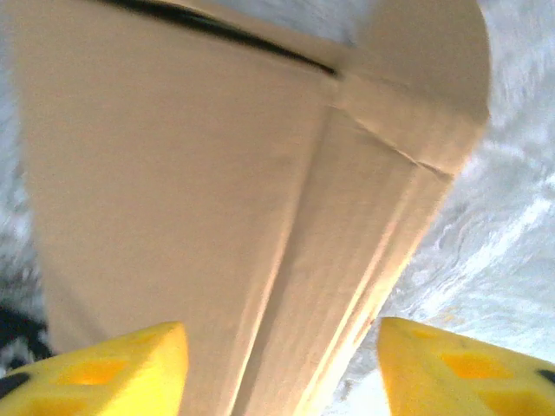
more remote of point <308, 146> and point <229, 300>: point <229, 300>
shallower of point <471, 189> and point <191, 185>: point <471, 189>
camera range to point <453, 71> (cm): 14.8
depth to point <163, 165> (cm): 20.4
point <523, 89> camera range (cm): 14.8
true distance point <229, 300> to point <191, 185> (cm): 8.0
3D dist point <453, 71> to point <163, 165> (cm): 16.0
